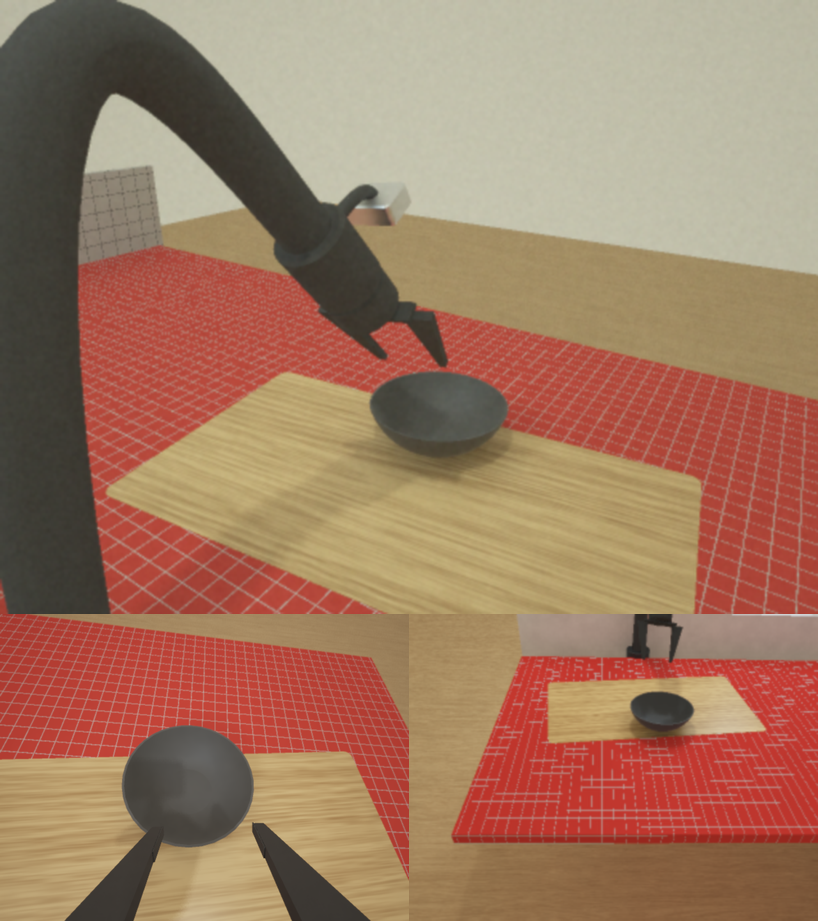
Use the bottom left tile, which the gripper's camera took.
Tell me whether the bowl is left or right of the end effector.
Left.

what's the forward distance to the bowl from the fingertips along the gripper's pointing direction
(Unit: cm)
17.0 cm.

